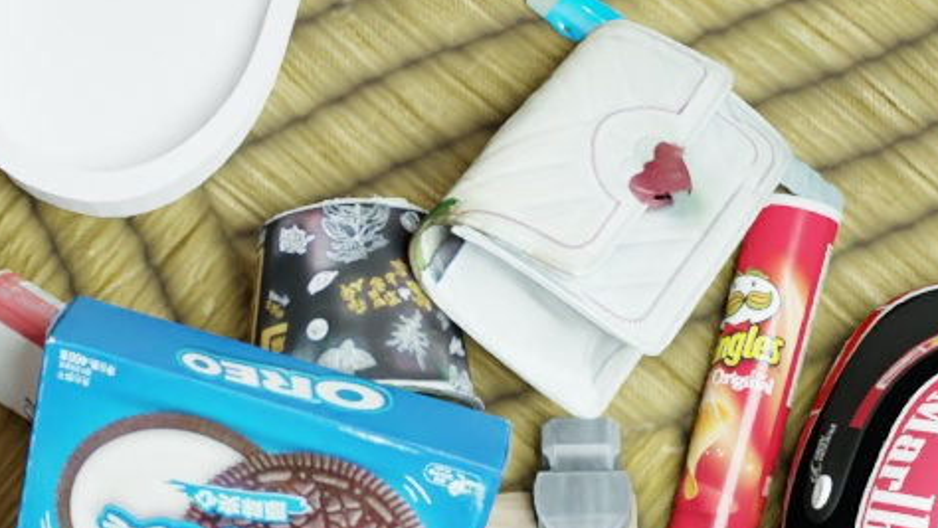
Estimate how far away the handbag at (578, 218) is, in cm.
98.0
